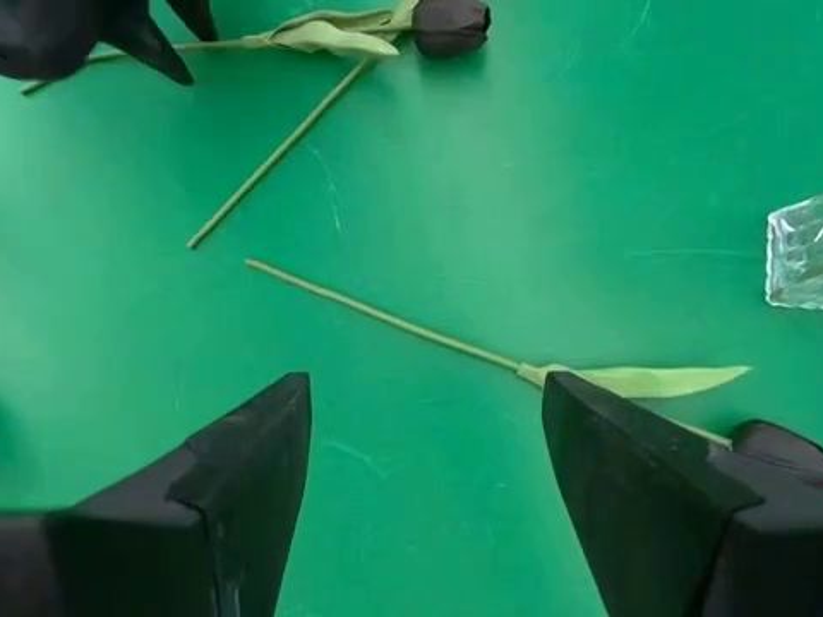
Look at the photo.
Tap the dark bud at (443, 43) on its right side, camera view. Does the dark bud end up closer or farther, relative to the leaf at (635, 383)? Answer: Farther
After rotating the picture a whole turn, is the leaf on the left or right of the dark bud? Answer: Right
